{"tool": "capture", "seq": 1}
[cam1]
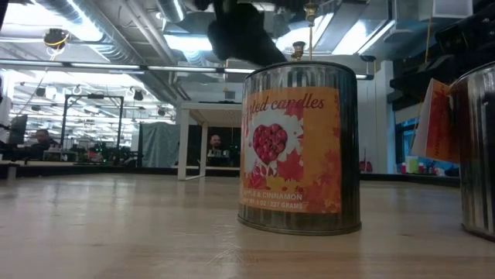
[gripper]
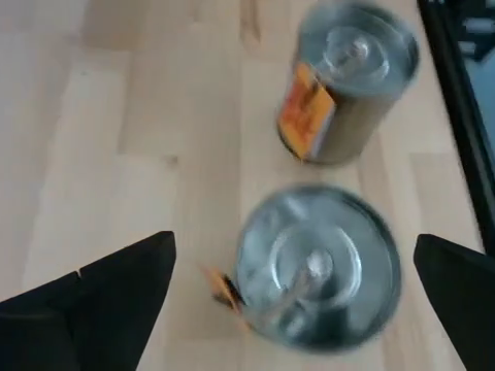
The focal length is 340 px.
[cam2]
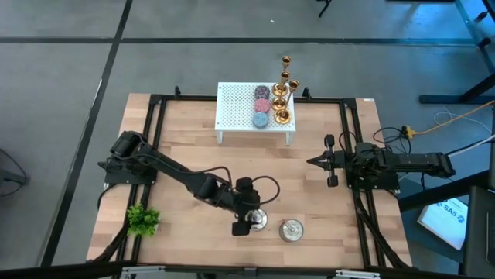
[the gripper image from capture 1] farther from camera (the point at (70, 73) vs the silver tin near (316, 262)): The point at (70, 73).
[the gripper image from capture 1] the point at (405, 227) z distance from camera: 252 mm.
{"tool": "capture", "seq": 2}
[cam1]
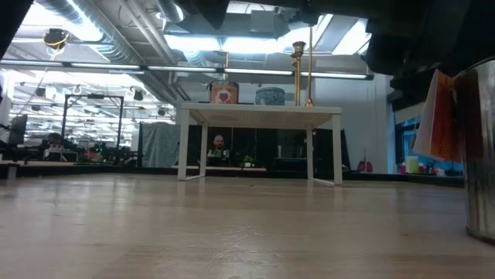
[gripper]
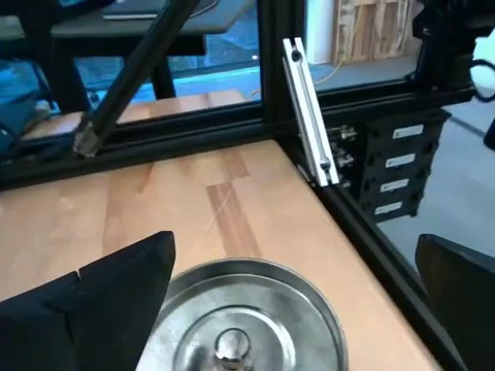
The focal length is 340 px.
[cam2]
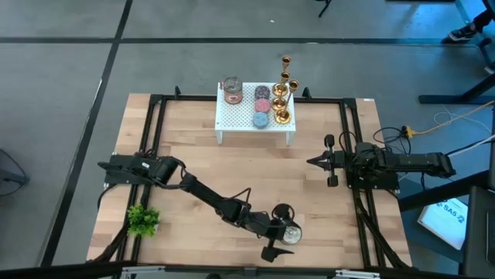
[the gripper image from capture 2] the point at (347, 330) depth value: 204 mm.
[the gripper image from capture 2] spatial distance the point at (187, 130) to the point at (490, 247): 1313 mm.
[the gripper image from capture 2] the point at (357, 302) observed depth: 219 mm.
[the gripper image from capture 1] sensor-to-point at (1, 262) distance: 224 mm.
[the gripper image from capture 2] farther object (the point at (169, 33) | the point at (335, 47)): The point at (335, 47).
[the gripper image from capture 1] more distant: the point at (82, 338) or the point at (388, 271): The point at (388, 271).
